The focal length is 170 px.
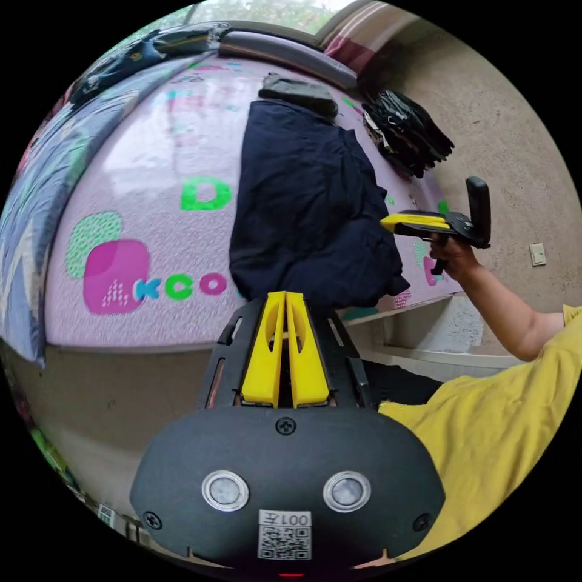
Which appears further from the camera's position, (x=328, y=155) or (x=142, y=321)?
(x=328, y=155)

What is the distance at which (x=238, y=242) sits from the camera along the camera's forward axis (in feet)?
0.77

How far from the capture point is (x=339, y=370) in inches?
2.83

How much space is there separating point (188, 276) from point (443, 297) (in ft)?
3.12

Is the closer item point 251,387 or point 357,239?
point 251,387

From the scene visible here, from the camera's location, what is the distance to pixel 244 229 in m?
0.23

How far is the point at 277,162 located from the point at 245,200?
4.68 inches

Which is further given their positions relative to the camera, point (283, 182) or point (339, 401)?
point (283, 182)

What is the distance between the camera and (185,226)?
0.768 ft

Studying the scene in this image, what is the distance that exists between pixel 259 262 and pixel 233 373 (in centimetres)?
18.6

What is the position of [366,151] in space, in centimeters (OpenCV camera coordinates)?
(29.5, -58.5, 51.1)

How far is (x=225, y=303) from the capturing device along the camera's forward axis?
0.25 metres

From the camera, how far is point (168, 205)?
222 mm

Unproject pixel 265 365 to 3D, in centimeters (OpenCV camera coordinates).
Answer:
(-1.3, 3.2, 7.2)

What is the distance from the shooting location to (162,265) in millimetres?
214

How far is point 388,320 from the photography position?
1.17 meters

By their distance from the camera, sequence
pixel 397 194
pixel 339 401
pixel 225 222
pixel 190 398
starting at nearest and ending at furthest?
pixel 339 401 < pixel 225 222 < pixel 397 194 < pixel 190 398

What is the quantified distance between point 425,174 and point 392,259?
97.1 cm

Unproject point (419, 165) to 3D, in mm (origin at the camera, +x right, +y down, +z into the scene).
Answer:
(621, -639, 553)

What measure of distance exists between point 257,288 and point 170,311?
0.14 meters

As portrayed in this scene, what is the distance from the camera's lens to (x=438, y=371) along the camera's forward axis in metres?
0.79

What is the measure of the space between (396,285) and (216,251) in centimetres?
37.3

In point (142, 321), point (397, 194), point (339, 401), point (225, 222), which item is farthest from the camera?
point (397, 194)
